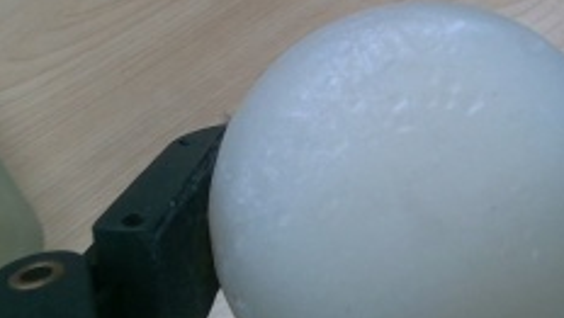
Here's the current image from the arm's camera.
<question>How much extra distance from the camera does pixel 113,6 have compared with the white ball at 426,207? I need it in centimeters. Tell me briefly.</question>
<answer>Approximately 17.8 centimeters.</answer>
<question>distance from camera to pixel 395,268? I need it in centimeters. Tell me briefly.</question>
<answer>I'd say 6.7 centimeters.</answer>
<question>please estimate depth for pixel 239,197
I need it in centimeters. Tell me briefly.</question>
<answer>7.7 centimeters.</answer>
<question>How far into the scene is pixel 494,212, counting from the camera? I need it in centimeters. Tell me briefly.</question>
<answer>Estimated at 6.6 centimeters.</answer>
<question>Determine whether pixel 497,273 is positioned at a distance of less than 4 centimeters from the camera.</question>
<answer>No</answer>
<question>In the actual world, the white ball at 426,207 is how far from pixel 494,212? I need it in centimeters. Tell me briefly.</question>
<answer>Around 0.9 centimeters, point to point.</answer>
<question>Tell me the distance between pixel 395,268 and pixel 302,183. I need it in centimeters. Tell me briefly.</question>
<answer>approx 1.7 centimeters</answer>
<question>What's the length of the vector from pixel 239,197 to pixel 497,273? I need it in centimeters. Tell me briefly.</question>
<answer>My estimate is 3.7 centimeters.</answer>
